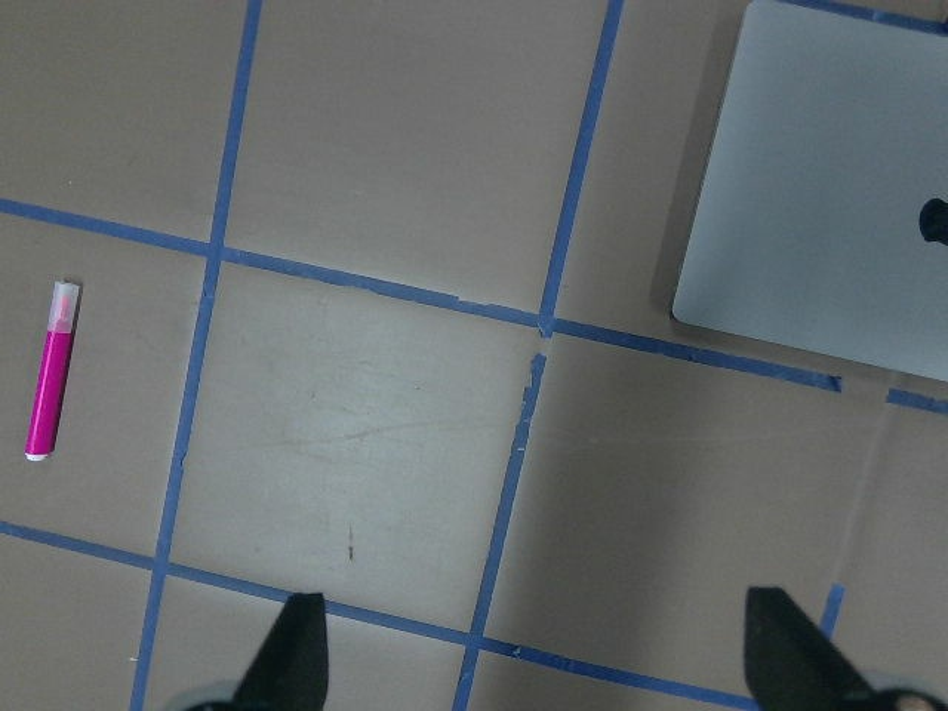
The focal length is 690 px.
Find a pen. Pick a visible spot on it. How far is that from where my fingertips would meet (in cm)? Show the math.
Where the fingertips would meet: pixel (531, 604), depth ≈ 16.0 cm
Pen: pixel (51, 384), depth ≈ 49.6 cm
Ahead = object depth - fingertip depth = 49.6 - 16.0 = 33.6 cm
Right of the fingertips ≈ -32.1 cm
Down from the fingertips ≈ -3.9 cm
Straight-line distance = sqrt(ahead^2 + right^2 + down^2) = sqrt(33.6^2 + (-32.1)^2 + (-3.9)^2) = 46.6 cm
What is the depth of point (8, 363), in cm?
50.5
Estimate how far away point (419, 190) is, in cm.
47.3
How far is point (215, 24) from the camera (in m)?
0.470
